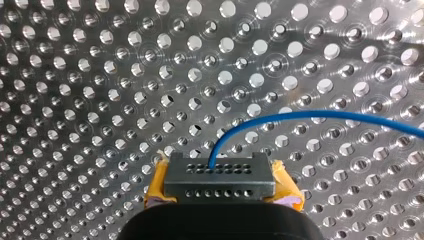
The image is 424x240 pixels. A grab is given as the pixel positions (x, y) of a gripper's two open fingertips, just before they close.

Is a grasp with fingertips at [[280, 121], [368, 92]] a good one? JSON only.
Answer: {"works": false, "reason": "slips"}

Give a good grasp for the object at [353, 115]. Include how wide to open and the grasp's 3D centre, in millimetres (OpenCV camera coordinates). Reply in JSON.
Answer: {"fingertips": [[314, 128], [326, 85]], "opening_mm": 28, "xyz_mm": [63, -12, 178]}

